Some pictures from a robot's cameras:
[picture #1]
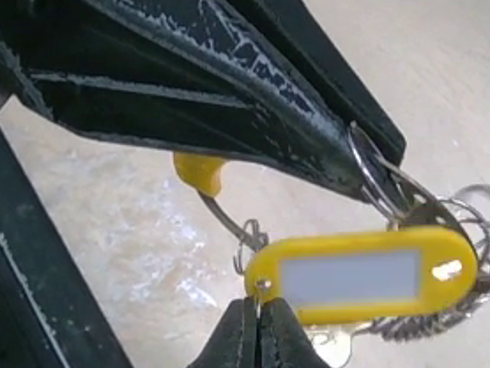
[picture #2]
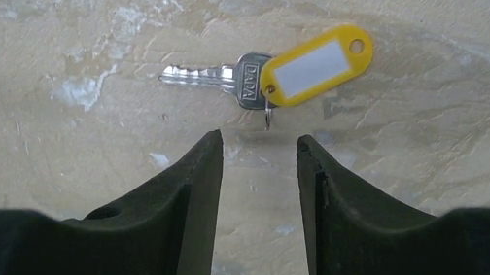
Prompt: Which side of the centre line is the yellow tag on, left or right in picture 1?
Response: right

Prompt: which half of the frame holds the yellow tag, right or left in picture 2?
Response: right

